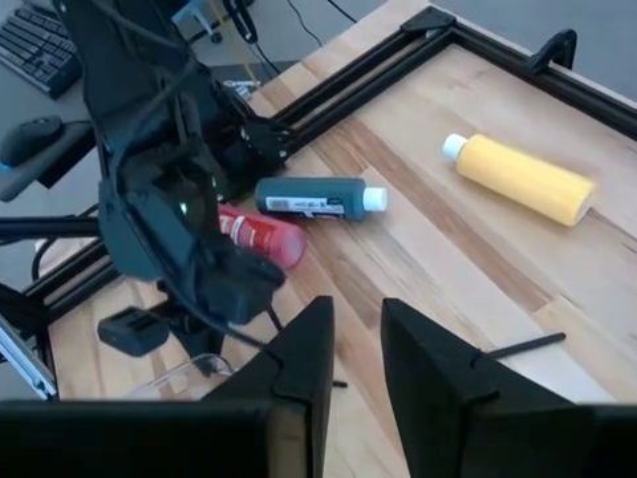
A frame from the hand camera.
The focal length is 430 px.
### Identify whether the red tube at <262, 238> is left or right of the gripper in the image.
left

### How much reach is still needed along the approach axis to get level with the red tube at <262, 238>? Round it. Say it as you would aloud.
thirty-eight centimetres

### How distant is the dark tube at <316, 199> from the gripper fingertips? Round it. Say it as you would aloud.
forty-one centimetres

